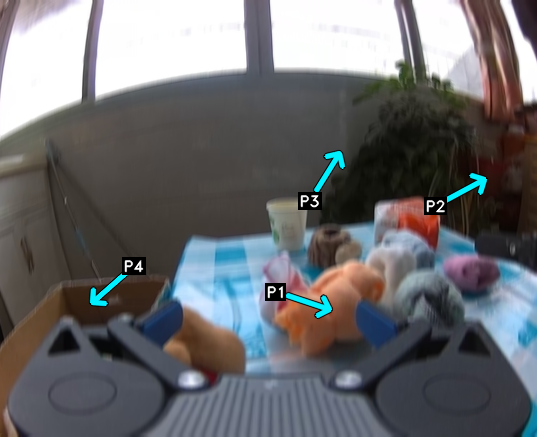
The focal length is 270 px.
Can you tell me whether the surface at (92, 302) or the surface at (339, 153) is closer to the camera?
surface at (92, 302)
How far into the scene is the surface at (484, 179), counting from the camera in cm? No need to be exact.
84
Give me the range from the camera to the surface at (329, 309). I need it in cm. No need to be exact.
22
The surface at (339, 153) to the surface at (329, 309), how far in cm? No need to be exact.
92
